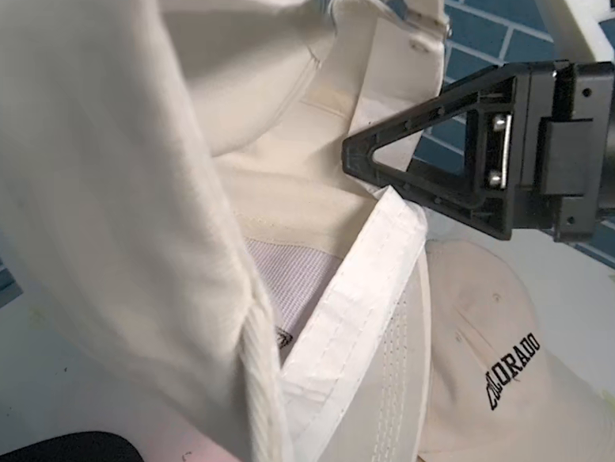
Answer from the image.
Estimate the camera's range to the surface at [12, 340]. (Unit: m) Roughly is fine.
0.48 meters
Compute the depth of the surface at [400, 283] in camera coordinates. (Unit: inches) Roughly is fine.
8 inches
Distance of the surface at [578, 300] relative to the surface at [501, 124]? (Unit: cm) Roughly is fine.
42 centimeters
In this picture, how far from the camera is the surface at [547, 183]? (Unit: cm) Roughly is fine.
22 centimeters
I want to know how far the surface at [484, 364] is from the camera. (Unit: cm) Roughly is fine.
43 centimeters
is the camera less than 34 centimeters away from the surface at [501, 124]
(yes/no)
Yes
